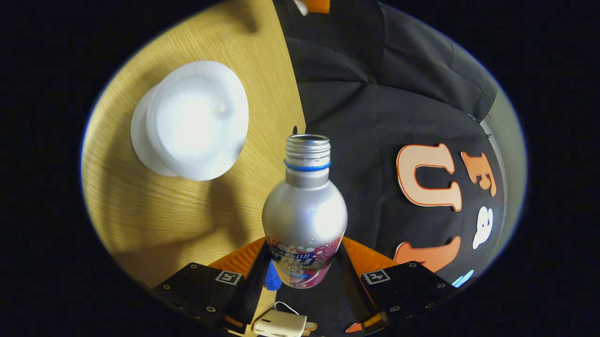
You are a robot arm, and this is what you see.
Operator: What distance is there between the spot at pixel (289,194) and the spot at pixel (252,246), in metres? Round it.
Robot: Approximately 0.08 m
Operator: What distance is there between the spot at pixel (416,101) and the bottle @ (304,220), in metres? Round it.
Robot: Approximately 0.87 m
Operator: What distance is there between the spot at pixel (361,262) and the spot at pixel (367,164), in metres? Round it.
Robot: Approximately 0.47 m
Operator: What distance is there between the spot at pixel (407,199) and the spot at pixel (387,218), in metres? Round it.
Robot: Approximately 0.10 m
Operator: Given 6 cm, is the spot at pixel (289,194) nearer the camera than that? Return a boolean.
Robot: False
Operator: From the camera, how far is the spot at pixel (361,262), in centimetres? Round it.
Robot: Approximately 9 cm
